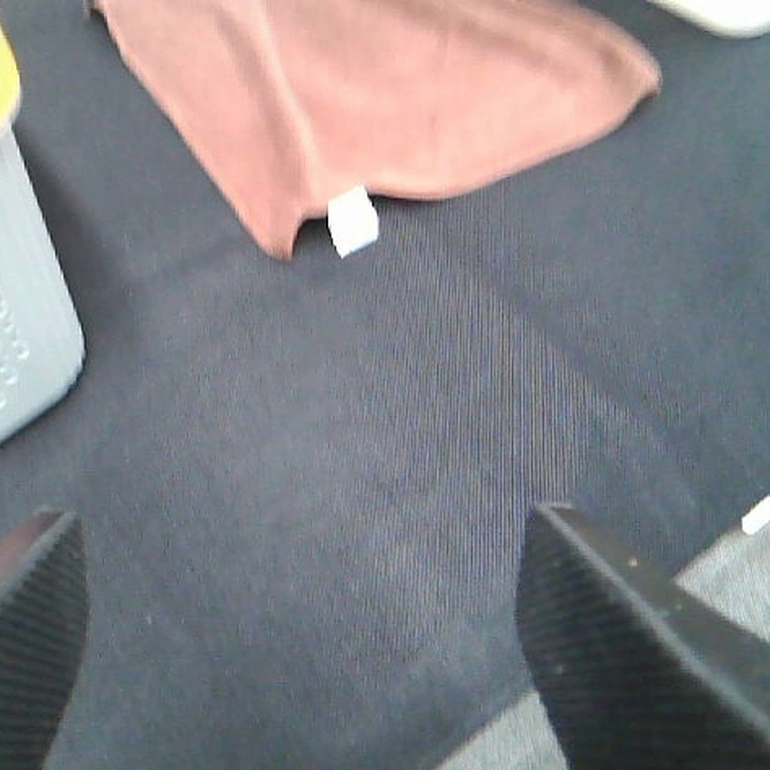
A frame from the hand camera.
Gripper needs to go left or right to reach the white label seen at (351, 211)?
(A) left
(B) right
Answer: (B) right
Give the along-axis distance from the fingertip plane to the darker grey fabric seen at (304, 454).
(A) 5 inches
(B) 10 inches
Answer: (B) 10 inches
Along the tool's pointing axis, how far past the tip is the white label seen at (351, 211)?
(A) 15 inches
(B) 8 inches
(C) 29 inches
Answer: (A) 15 inches
